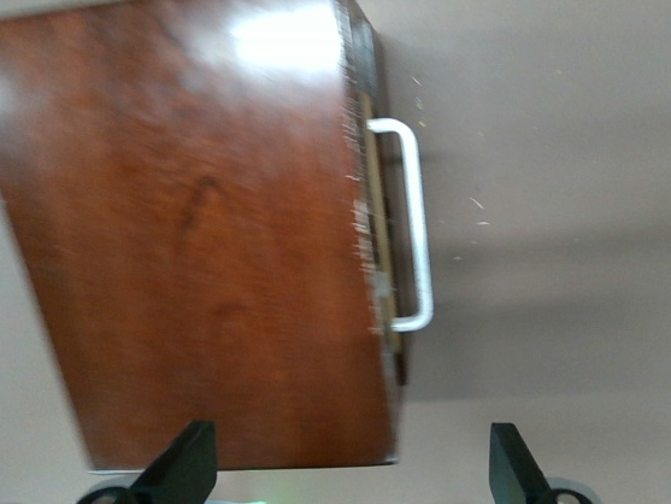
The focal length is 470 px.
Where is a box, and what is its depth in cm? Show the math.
Pixel: (199, 242)
Edges: (26, 266), (423, 204)
Span in the image = √((423 - 26)² + (266 - 204)²) = 402 px
True span ≈ 29.7 cm
Distance from the camera = focal length · true span / span in the image = 470 · 29.7 / 402 = 34.7 cm
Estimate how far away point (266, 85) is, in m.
0.29
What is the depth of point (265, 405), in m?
0.35
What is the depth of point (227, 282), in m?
0.33
